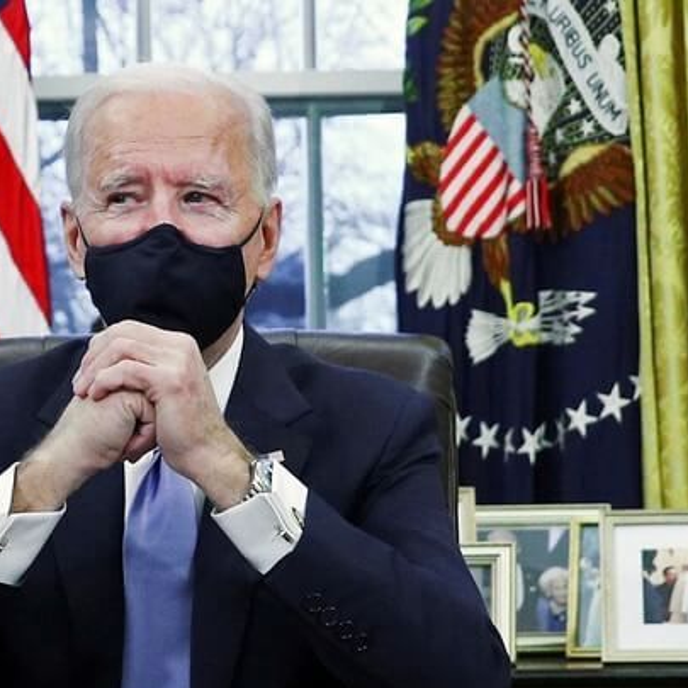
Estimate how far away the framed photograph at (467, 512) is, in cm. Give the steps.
Endpoints: (466, 486), (467, 544)
Physical span ≈ 10.3 cm
Apparent span = √((467 − 466)² + (544 − 486)²) = 58 px
Focal length ≈ 1700 px
Depth = focal length × physical span / apparent span = 1700 × 10.3 / 58 = 301.9 cm
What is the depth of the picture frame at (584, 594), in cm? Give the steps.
Endpoints: (588, 514), (584, 658)
Physical span ≈ 25.3 cm
Apparent span = √((588 − 584)² + (658 − 514)²) = 144 px
Depth = focal length × physical span / apparent span = 1700 × 25.3 / 144 = 298.7 cm
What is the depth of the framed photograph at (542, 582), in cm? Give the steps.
Endpoints: (541, 505), (541, 654)
Physical span ≈ 26.6 cm
Apparent span = 654 − 505 = 149 px
Depth = focal length × physical span / apparent span = 1700 × 26.6 / 149 = 303.5 cm
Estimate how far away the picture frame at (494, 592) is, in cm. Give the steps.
Endpoints: (463, 544), (514, 660)
Physical span ≈ 21.4 cm
Apparent span = √((514 − 463)² + (660 − 544)²) = 127 px
Depth = focal length × physical span / apparent span = 1700 × 21.4 / 127 = 286.5 cm
